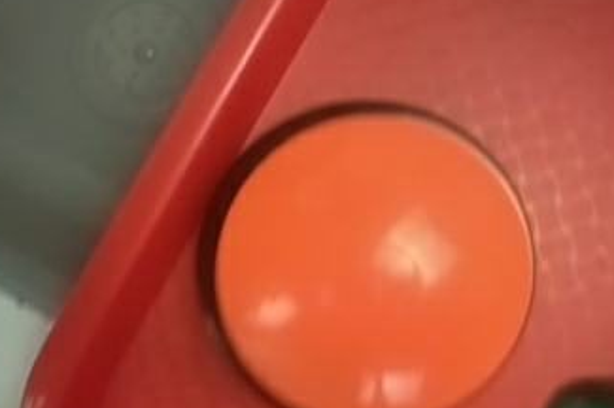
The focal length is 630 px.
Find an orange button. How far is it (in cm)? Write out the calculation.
Pixel: (371, 282)
Edge pixels: (259, 383), (486, 156)
Size in pixels = sqrt((486 - 259)^2 + (383 - 156)^2) = 321 px
Real size: about 6.7 cm
Distance from the camera = focal length * real size / size in pixels = 630 * 6.7 / 321 = 13.1 cm
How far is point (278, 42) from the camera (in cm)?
15.3
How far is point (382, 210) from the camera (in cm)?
12.8
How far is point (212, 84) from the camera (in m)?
0.144
